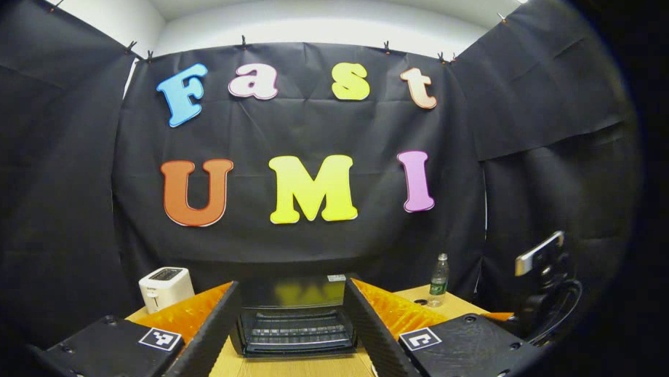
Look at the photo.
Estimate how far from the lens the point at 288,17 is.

107.5 cm

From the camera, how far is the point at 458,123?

97.2 cm

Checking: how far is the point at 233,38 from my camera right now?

101.3 cm

